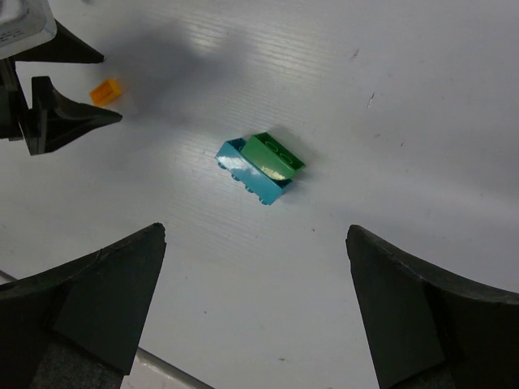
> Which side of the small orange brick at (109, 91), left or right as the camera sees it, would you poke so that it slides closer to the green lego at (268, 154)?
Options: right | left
left
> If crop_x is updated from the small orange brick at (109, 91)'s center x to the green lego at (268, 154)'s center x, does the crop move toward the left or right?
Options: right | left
right
